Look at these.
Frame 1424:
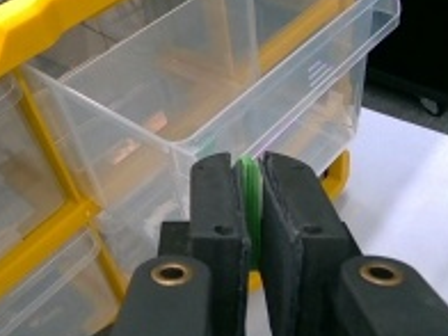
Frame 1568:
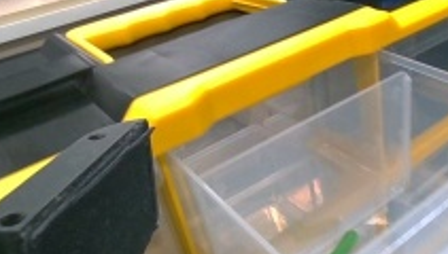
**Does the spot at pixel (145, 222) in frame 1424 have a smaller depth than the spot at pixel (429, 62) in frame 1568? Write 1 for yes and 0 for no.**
1

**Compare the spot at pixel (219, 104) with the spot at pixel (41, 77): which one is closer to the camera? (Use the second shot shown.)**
spot at pixel (219, 104)

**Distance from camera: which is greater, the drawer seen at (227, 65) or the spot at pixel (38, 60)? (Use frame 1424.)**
drawer seen at (227, 65)

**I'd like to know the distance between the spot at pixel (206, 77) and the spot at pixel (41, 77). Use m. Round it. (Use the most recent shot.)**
0.08

